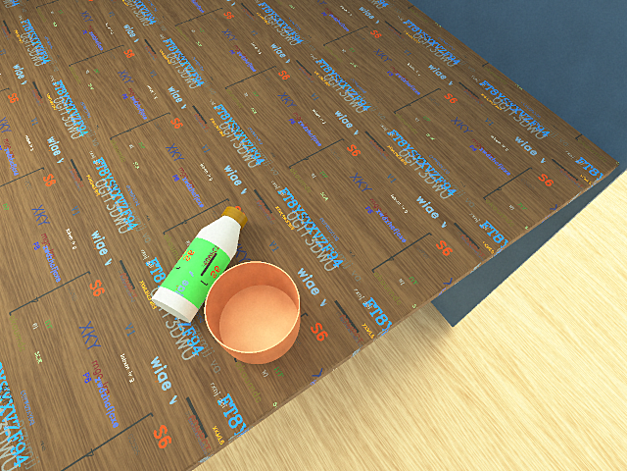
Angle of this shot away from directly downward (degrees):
29°
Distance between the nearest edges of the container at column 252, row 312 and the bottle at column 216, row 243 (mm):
15mm
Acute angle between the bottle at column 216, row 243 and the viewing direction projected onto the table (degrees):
26°
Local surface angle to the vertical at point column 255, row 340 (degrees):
90°
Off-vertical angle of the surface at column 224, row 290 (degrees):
2°
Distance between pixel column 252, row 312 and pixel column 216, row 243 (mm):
88mm
